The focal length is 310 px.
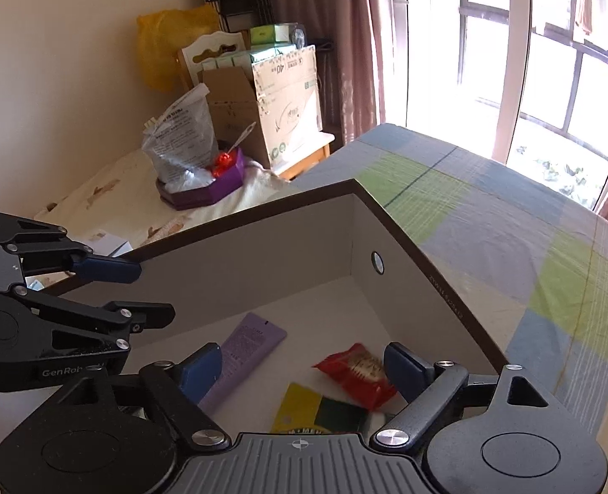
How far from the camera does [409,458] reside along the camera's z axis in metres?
0.047

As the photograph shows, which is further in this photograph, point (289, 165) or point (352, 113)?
point (352, 113)

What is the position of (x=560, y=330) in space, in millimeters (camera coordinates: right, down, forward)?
(279, 83, 246)

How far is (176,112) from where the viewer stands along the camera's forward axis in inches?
35.79

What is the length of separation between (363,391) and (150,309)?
16.7cm

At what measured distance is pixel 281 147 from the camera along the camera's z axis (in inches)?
45.73

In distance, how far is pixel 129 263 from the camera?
0.670 ft

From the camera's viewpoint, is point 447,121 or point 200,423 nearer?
point 200,423

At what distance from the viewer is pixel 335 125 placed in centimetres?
148.6

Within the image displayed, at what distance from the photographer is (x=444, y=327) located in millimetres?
182

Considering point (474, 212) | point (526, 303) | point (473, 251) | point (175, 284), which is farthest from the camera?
point (474, 212)

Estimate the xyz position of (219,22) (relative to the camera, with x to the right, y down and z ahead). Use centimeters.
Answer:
(-38.8, -107.2, 116.6)

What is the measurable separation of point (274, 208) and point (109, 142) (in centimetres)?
147.9

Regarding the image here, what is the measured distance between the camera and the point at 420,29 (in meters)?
1.314

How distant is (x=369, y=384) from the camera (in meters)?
0.223

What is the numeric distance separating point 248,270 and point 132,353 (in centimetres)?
15.8

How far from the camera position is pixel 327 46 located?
1355mm

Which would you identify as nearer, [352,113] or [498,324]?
[498,324]

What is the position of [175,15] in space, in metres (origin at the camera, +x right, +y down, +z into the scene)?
(-0.564, -1.054, 1.039)

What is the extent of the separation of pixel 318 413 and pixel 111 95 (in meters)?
1.573

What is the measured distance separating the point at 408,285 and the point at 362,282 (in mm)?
89

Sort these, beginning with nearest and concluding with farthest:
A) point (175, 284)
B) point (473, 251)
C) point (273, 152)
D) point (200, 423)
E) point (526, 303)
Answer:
point (200, 423) → point (175, 284) → point (526, 303) → point (473, 251) → point (273, 152)

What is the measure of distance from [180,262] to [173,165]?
856 mm
